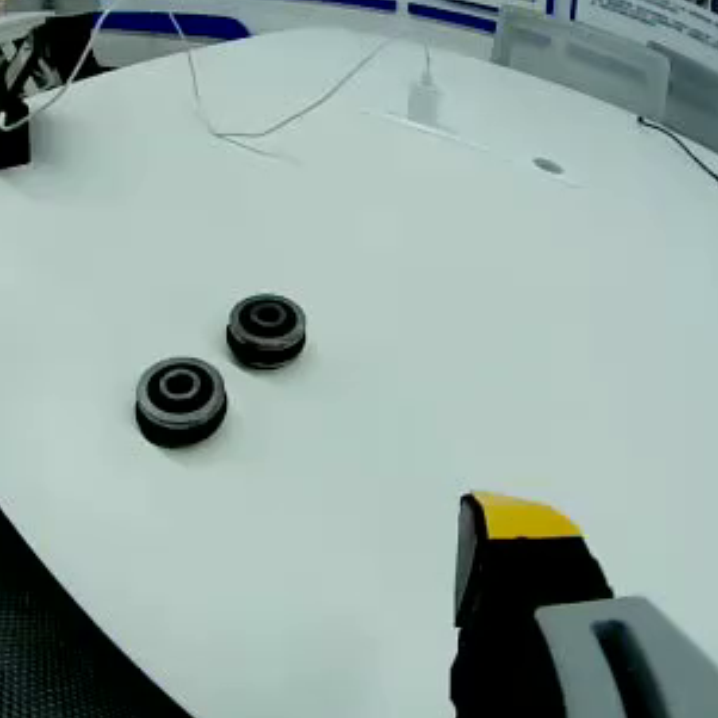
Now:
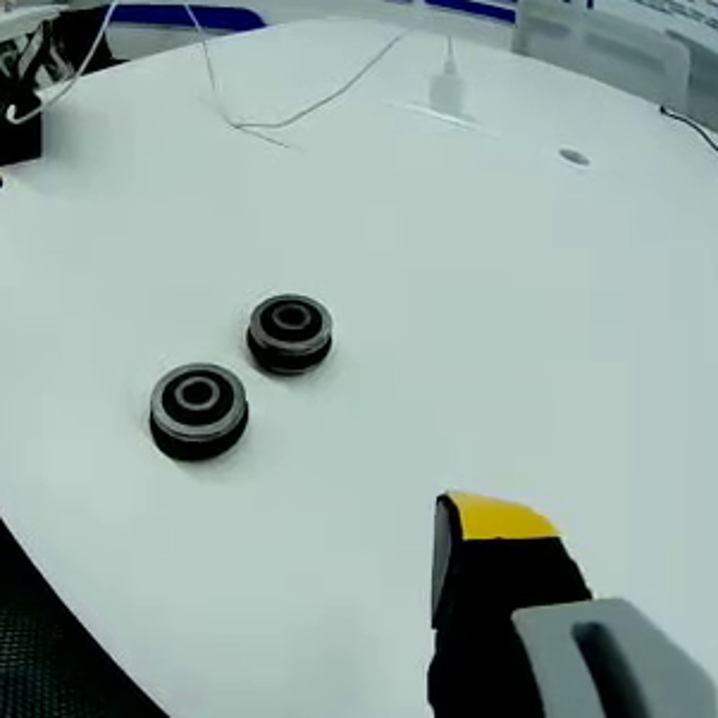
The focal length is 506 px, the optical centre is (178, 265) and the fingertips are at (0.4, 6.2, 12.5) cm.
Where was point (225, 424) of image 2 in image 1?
[205, 412]
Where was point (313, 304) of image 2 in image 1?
[288, 302]
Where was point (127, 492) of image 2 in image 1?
[118, 482]
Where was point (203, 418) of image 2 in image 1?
[185, 407]
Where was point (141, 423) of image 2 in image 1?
[128, 413]
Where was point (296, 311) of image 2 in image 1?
[273, 309]
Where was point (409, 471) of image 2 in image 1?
[395, 465]
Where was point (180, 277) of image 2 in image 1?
[163, 278]
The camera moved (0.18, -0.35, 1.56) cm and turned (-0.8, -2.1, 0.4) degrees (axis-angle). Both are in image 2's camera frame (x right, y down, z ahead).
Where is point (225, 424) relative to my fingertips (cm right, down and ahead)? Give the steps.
Same point in image 1: (205, 412)
Lens distortion: small
Without the rotation = (205, 412) rotated by (0.8, 2.1, -0.4) degrees = (225, 404)
Disparity in y = 404 - 424 = -20 px
Pixels from centre = 404 - 265 = 139 px
Depth = (focal length * move down - pixels from centre * move ahead) / disparity = (506 * (-0.35) - 139 * 1.56) / (-20) = (-177.1 - 216.84) / (-20) = -393.94 / (-20) = 19.7 cm
Right of the camera ~ 1.9 cm
Down from the camera ~ 6.4 cm
From the fingertips = (right, down, depth) - fingertips = (1.9, 6.4, 19.7) - (0.4, 6.2, 12.5) = (1.5, 0.2, 7.2) cm
Between the fingers? no
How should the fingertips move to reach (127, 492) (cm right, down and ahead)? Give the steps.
Same point in image 1: (118, 482)
Lens distortion: too large to triangulate
Estimated depth ~ 19.6 cm
Right of the camera ~ -2.1 cm
Down from the camera ~ 9.5 cm
From the fingertips = (right, down, depth) - fingertips = (-2.1, 9.5, 19.6) - (0.4, 6.2, 12.5) = (-2.5, 3.3, 7.1) cm
Between the fingers? no
